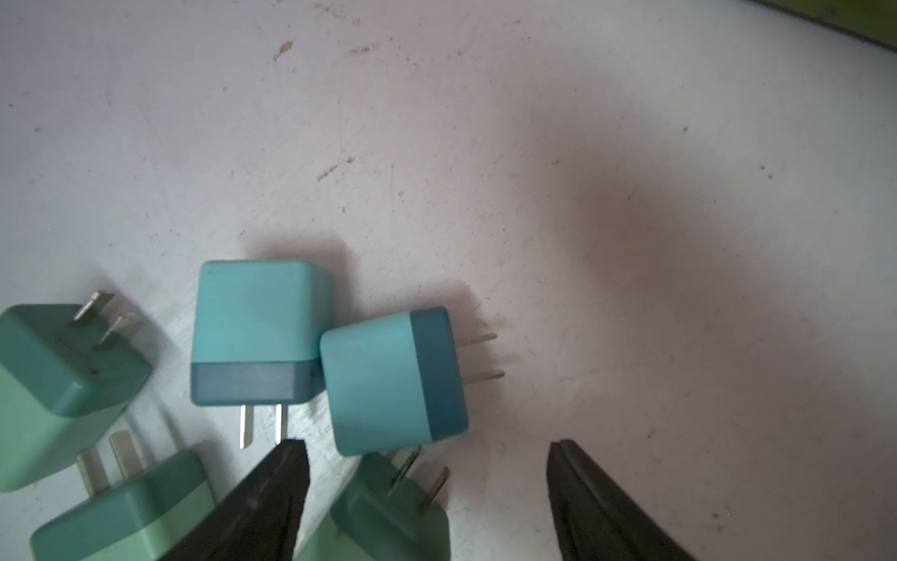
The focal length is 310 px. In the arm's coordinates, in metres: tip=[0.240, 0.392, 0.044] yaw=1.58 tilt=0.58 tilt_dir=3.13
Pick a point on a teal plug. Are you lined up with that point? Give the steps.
Teal plug: at (392, 379)
Going straight down, the gripper lands at: (437, 453)
Offset right in the picture ≈ -0.015 m
Offset up in the picture ≈ 0.021 m
Picture right, in the arm's axes = (cos(yaw), sin(yaw)) = (cos(1.58), sin(1.58)) = (-0.009, 1.000)
Picture up, in the arm's axes = (-sin(yaw), cos(yaw)) = (-1.000, -0.009)
Move = offset right × picture right + offset up × picture up = -0.015 × (-0.009, 1.000) + 0.021 × (-1.000, -0.009) = (-0.021, -0.015) m
New position = tip + move = (0.240, 0.392) + (-0.021, -0.015) = (0.219, 0.377) m
Length of the move = √((-0.021)² + (-0.015)²) = 0.026 m
Lined up (within 0.02 m)? 0.026 ≥ 0.02, so no
